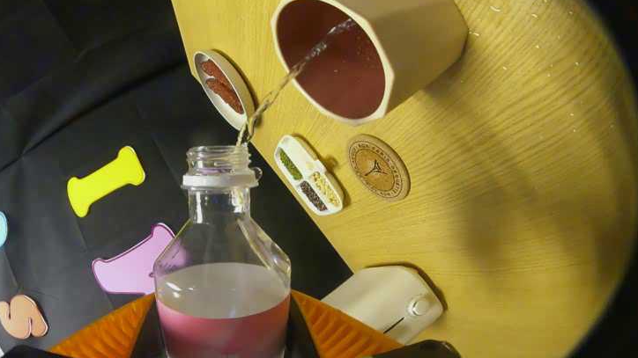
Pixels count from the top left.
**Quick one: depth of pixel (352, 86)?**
Pixel (352, 86) sits about 169 mm away.

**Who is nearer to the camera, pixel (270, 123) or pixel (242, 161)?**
That's pixel (242, 161).

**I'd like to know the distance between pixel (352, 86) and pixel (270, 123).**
It comes to 389 mm.

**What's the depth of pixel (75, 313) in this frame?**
Maybe 540 mm.

